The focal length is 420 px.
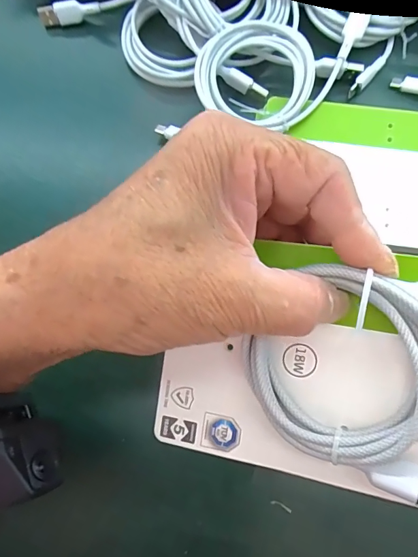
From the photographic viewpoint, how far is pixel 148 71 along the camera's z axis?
0.979 ft

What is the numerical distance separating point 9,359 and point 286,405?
0.364ft

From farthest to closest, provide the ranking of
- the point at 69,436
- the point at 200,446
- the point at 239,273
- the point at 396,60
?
the point at 396,60, the point at 69,436, the point at 200,446, the point at 239,273

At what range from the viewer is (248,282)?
0.457 ft

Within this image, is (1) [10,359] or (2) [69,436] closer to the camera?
(1) [10,359]

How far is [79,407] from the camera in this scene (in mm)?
265

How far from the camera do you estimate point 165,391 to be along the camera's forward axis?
7.83 inches

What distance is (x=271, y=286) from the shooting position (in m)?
0.144

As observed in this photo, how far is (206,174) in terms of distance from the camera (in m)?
0.139

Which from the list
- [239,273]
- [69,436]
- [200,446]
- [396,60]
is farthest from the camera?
[396,60]

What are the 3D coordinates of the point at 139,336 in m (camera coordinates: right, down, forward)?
(-0.023, 0.019, 0.139)

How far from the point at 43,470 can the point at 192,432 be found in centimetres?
6.6

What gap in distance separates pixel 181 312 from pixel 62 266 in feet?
0.135

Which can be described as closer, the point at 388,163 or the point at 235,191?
the point at 235,191

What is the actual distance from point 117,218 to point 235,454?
122 mm

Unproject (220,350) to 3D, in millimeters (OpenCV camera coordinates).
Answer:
(5, 34, 194)

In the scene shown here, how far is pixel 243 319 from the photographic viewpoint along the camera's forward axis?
0.459 ft

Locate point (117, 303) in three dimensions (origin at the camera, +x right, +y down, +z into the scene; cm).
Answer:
(-2.9, 0.8, 13.2)

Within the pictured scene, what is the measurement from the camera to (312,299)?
0.494 feet

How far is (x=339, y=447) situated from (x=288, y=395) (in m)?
0.028

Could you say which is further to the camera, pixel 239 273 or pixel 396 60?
pixel 396 60

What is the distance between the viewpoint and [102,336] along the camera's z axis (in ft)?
0.448

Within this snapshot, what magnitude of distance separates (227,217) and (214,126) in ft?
0.102
